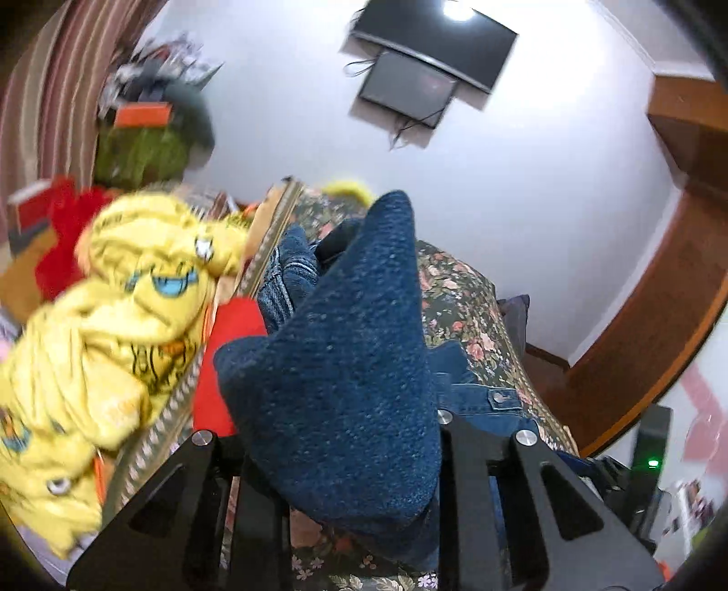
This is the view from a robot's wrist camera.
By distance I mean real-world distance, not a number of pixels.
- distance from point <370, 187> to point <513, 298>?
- 1.03 m
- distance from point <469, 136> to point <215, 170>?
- 1.37 m
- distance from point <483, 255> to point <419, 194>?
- 0.51 m
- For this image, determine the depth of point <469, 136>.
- 1.15 m
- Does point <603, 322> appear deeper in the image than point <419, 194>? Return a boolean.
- true
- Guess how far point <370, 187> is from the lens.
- 1.34 m
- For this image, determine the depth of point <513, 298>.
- 1.47 m
